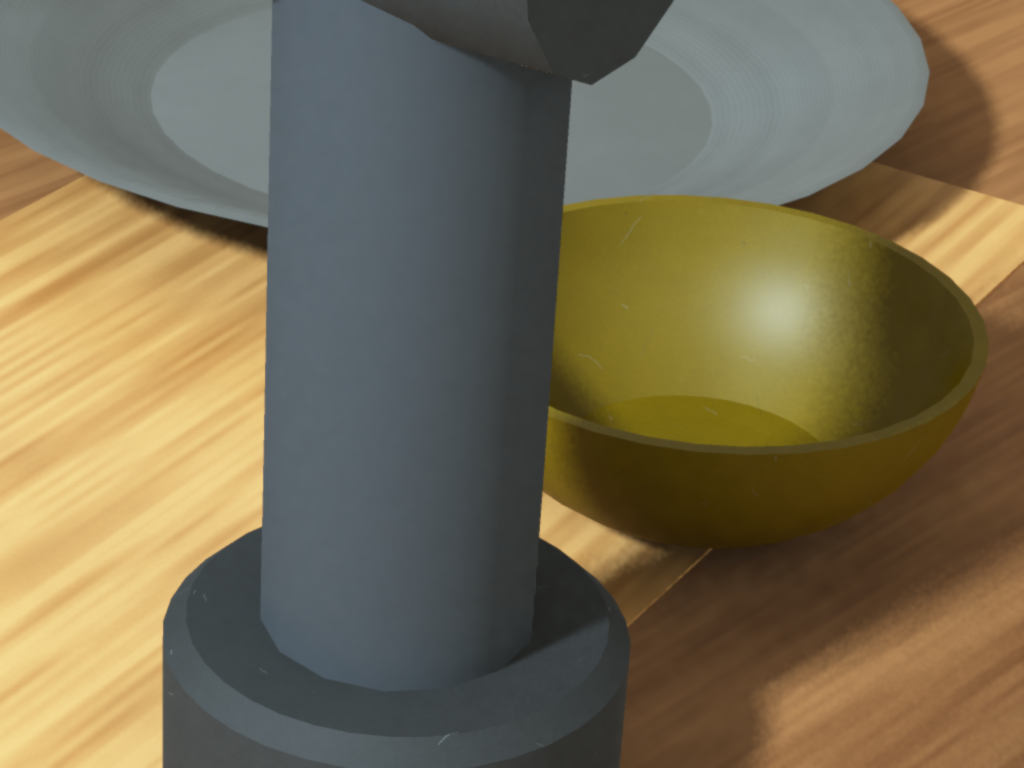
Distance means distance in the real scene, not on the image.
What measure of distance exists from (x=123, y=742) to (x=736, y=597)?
0.129 metres

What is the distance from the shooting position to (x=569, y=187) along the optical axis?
74.7cm

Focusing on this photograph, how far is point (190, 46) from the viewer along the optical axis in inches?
31.93

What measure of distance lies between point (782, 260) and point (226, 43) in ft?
0.712

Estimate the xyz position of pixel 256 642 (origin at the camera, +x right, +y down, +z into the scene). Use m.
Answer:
(-0.043, 0.044, 0.509)

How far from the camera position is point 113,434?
0.636 meters

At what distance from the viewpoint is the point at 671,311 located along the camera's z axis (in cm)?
66.2

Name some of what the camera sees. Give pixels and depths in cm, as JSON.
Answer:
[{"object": "bowl", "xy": [745, 369], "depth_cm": 65.8}]

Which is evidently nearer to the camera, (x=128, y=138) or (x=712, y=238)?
(x=712, y=238)

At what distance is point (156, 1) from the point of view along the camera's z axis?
824mm

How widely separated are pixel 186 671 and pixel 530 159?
11.0cm

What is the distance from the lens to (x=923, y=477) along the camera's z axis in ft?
2.103

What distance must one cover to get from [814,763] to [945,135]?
0.292 m

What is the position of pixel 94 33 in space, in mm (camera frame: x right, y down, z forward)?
(-111, -93, 800)

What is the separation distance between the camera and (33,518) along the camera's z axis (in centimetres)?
60.5

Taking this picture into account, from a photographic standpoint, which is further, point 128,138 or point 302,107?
point 128,138

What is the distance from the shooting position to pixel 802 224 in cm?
65.6
